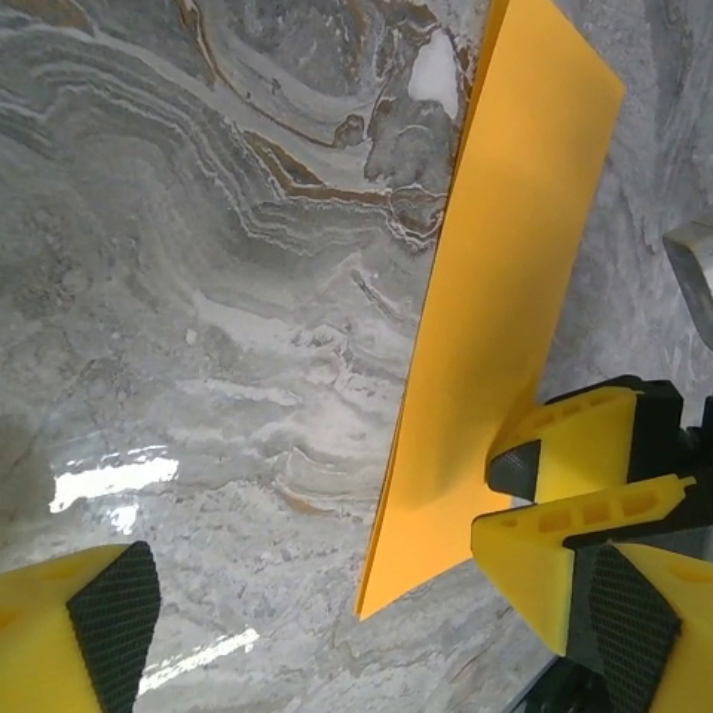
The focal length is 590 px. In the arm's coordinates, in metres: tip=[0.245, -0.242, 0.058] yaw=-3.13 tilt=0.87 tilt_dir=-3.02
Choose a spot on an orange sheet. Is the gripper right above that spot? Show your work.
Orange sheet: at (544, 103)
Where the gripper would land: (202, 474)
Error right in the picture ≈ 0.135 m
Error up in the picture ≈ 0.076 m
Picture right, in the arm's axes = (cos(yaw), sin(yaw)) = (cos(-3.13), sin(-3.13)) = (-1.000, -0.012)
Picture up, in the arm's axes = (-sin(yaw), cos(yaw)) = (0.012, -1.000)
Move = error right · picture right + error up · picture up = 0.135 · (-1.000, -0.012) + 0.076 · (0.012, -1.000) = (-0.134, -0.078) m
New position = tip + move = (0.245, -0.242) + (-0.134, -0.078) = (0.111, -0.320) m
Distance to move = √((-0.134)² + (-0.078)²) = 0.155 m
Lined up (within 0.02 m)? 0.155 ≥ 0.02, so no
